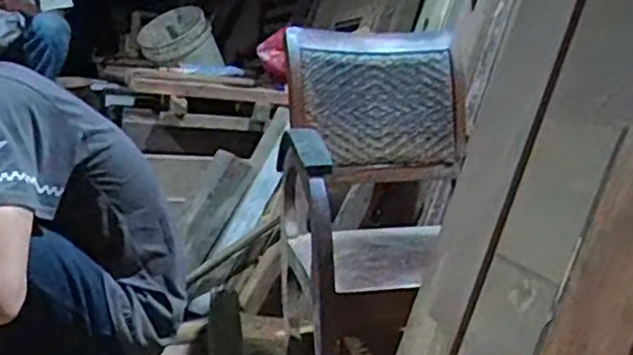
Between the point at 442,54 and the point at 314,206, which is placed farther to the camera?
the point at 442,54

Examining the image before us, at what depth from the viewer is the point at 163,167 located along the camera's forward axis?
2.02 metres

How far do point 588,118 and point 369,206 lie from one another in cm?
111.2

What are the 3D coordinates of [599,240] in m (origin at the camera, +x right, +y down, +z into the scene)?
(0.260, 0.058, 0.600)

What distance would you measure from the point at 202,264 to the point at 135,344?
0.87 metres

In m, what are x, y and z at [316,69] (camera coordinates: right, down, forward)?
(0.001, -0.256, 1.547)

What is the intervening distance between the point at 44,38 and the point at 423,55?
1245 millimetres

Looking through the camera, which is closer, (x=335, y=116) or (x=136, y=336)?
(x=136, y=336)

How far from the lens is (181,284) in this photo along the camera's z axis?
44.10 inches

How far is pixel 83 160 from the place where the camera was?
992 mm

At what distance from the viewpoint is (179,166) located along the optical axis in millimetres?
2021

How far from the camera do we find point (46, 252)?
0.95 m

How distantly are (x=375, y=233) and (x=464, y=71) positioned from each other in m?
0.72

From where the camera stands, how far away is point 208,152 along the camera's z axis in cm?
204.7

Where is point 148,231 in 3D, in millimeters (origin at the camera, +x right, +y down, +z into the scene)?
(-279, 90, 1084)

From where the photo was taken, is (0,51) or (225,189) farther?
(0,51)

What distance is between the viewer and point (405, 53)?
166.6 cm

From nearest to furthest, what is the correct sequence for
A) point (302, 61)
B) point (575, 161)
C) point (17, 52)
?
1. point (575, 161)
2. point (302, 61)
3. point (17, 52)

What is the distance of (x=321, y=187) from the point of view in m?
1.06

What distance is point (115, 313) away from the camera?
103.0cm

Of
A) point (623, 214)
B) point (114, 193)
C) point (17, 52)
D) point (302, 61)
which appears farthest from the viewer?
point (17, 52)

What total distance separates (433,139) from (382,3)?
1122 mm

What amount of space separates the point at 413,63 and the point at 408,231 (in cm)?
46.5
